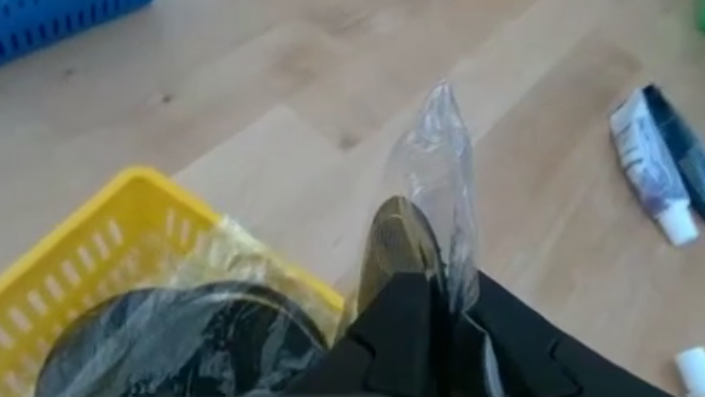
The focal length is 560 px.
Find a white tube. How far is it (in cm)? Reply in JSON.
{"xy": [648, 167], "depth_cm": 34.3}
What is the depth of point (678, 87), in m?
0.432
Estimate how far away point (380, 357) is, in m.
0.068
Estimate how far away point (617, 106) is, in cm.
39.8
